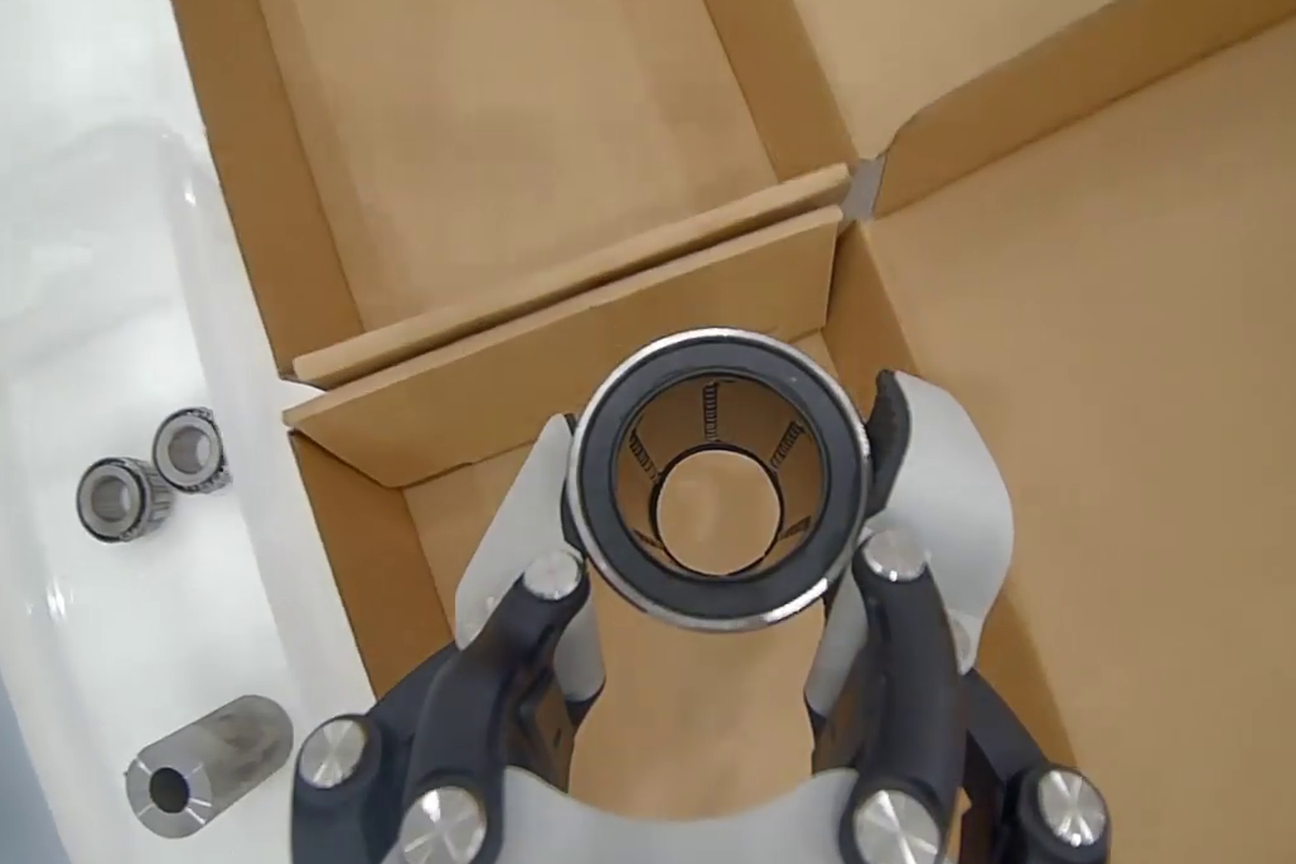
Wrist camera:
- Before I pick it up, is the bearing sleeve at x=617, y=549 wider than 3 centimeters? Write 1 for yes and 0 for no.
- 1
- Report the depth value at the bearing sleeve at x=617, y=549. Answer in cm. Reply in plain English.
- The bearing sleeve at x=617, y=549 lies at roughly 9.5 centimeters from the camera.
